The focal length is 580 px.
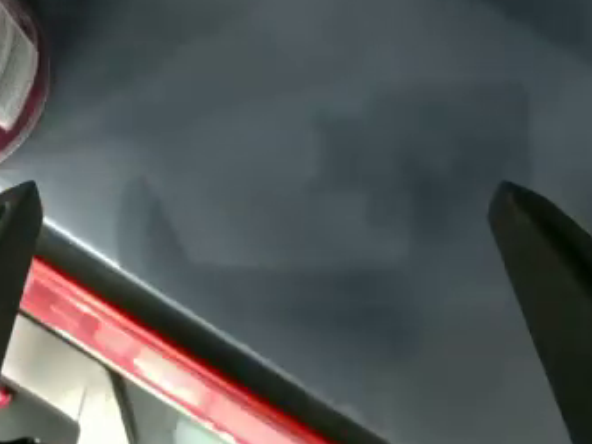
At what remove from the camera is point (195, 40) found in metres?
0.180

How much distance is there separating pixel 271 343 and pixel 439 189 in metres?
0.069

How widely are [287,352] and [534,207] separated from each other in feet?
0.260

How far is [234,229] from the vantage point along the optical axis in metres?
0.172

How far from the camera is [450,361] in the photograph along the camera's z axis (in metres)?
0.177

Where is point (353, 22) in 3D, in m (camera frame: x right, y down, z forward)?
(0.018, -0.063, 0.189)

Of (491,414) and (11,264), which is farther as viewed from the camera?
(491,414)

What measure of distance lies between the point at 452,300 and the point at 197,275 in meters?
0.075

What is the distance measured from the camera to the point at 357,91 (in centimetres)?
18.6

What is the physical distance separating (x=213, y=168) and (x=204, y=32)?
4.4 cm

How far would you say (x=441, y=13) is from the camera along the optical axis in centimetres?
19.4

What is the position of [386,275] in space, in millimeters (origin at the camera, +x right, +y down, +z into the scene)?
(26, 16, 178)

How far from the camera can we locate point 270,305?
17.0 centimetres

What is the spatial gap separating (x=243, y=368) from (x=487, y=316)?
73 mm

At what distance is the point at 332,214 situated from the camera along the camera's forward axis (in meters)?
0.178

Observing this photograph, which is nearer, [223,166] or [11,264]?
[11,264]

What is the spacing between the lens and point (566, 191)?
0.628 feet

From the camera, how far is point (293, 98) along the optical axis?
0.182 meters

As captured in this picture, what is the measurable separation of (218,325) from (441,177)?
8.1 centimetres

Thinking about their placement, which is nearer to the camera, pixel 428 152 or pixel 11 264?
pixel 11 264

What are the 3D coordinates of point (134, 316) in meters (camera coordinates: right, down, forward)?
(-0.047, 0.028, 0.168)
